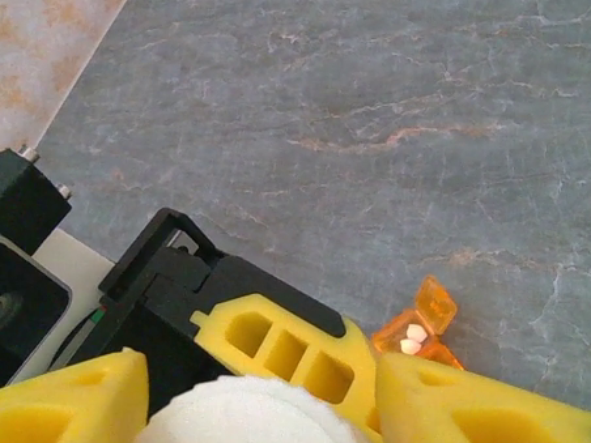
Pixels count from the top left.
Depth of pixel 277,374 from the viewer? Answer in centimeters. ~12.9 centimeters
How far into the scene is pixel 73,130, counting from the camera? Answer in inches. ~24.7 inches
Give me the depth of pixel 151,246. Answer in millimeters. ~159 millimeters
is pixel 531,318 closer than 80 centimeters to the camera yes
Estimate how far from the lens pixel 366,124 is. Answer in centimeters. ~44.3 centimeters
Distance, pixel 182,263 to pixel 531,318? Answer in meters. ~0.279 meters
